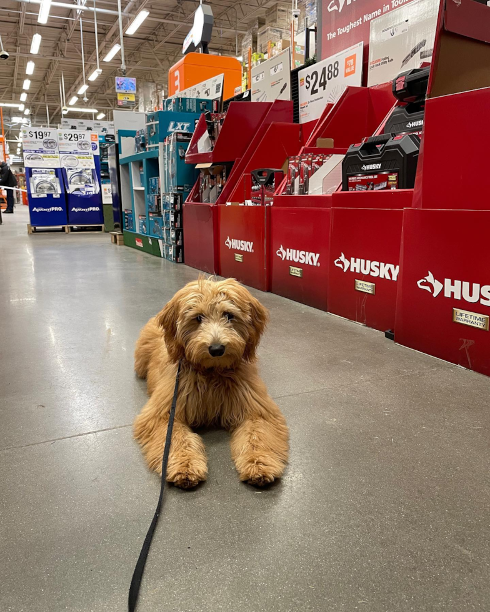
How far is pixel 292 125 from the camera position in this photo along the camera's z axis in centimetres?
535

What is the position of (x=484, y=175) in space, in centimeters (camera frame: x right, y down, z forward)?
(126, -69, 242)

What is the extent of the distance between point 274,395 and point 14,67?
24.6 m

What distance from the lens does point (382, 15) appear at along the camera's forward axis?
14.4ft

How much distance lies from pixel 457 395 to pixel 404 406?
0.32 m

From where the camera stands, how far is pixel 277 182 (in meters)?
4.73

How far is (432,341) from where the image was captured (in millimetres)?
2814

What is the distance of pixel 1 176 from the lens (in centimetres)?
1664

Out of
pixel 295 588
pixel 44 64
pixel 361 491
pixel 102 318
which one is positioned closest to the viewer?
pixel 295 588

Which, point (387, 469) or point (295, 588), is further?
point (387, 469)

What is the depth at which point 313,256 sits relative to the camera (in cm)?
403

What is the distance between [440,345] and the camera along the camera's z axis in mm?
2768

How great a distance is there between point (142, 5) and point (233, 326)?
537 inches

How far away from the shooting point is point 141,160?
8.05m

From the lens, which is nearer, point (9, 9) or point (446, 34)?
point (446, 34)

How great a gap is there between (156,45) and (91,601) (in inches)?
788

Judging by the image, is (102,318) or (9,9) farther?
(9,9)

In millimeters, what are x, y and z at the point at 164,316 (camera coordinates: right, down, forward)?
(-324, 42, 1847)

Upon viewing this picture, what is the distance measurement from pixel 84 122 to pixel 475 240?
18637 mm

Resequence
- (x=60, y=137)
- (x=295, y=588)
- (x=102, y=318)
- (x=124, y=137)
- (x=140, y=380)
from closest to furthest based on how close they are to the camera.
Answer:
(x=295, y=588) < (x=140, y=380) < (x=102, y=318) < (x=124, y=137) < (x=60, y=137)

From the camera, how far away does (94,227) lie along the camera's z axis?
484 inches

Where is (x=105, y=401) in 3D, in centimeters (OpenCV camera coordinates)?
(-70, 48, 230)

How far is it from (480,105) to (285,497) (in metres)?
2.21
